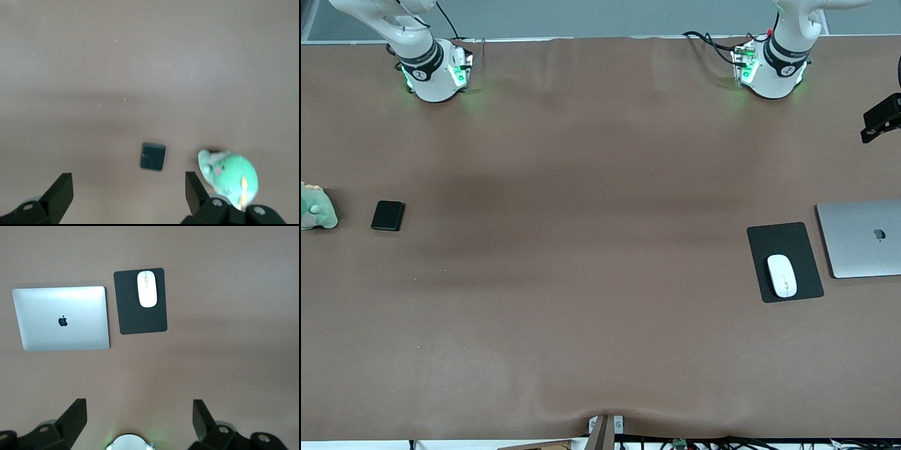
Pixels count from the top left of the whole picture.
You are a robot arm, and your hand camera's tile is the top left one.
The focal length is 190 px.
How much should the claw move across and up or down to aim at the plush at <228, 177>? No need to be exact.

right 216 mm, then down 140 mm

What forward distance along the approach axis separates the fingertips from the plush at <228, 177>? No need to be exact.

265 mm

